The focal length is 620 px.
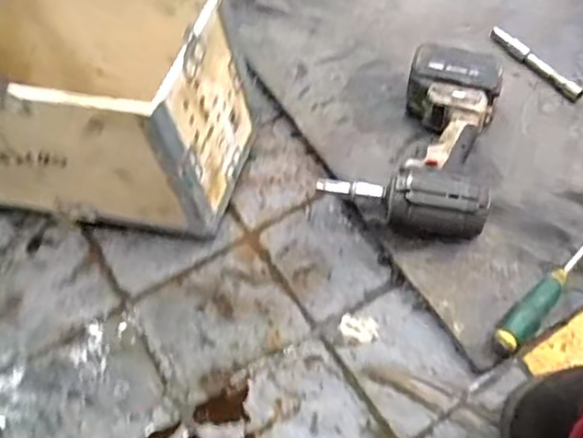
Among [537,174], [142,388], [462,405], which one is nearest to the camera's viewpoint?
[462,405]

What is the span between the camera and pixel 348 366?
0.666m

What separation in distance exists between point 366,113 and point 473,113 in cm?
15.7

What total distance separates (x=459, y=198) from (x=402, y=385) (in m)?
0.210

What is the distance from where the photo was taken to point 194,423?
66.0cm

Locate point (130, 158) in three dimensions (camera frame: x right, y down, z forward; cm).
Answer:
(-15.4, -6.2, 66.3)

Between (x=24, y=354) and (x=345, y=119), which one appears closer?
(x=24, y=354)

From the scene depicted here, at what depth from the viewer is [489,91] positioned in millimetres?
768

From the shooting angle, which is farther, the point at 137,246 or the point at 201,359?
the point at 137,246

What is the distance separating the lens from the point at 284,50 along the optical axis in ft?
3.146

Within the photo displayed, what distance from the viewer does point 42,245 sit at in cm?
80.9

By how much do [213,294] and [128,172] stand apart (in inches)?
6.45

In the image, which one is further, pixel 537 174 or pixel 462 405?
pixel 537 174

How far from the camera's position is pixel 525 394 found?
22.95 inches

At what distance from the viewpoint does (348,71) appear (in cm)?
90.4

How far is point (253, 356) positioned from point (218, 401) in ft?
0.180

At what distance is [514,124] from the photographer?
82.5cm

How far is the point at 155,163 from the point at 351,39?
0.472 metres

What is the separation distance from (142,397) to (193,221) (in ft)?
0.627

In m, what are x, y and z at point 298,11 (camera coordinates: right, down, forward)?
(0.015, -0.336, 1.005)

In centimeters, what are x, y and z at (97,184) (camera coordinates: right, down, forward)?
(-19.9, -3.9, 71.8)

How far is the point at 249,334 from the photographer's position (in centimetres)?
70.1

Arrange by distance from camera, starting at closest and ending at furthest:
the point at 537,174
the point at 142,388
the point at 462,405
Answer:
the point at 462,405, the point at 142,388, the point at 537,174
